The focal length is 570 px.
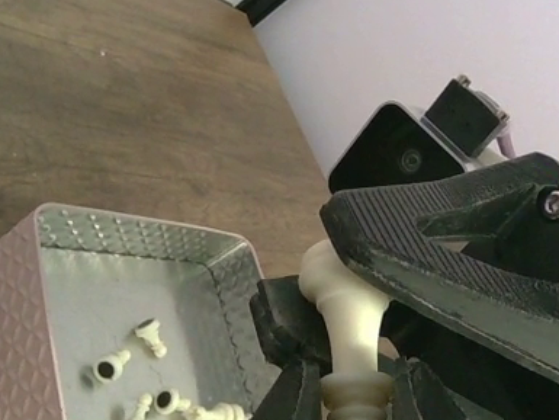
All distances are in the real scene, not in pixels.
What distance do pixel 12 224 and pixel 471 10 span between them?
1.886 ft

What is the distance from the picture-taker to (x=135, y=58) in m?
0.541

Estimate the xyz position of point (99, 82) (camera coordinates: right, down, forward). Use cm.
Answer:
(-14.6, -10.5, 48.4)

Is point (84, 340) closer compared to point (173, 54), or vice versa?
point (84, 340)

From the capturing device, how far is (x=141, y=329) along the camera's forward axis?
37.2 cm

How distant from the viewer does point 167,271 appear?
1.388ft

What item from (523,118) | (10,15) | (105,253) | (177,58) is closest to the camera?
(105,253)

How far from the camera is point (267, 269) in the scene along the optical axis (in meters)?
0.528

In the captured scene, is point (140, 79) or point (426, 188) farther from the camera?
point (140, 79)

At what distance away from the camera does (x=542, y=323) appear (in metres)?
0.092

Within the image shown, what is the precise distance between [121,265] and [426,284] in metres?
0.331

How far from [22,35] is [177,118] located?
5.75 inches

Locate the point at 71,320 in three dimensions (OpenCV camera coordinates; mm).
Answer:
(-118, 63, 346)

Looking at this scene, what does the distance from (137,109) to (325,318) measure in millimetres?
433

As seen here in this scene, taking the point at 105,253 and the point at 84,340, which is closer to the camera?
the point at 84,340

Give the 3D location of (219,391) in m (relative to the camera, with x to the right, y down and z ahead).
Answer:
(-0.039, 0.124, 0.401)

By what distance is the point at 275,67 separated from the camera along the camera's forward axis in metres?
0.841

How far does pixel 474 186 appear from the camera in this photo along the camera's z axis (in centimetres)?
11.9

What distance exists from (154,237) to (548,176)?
296mm

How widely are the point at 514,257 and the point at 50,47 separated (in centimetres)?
42.6

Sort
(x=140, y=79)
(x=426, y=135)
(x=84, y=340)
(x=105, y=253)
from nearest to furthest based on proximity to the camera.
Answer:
(x=426, y=135) → (x=84, y=340) → (x=105, y=253) → (x=140, y=79)

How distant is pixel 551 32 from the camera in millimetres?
629

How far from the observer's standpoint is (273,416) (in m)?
0.074
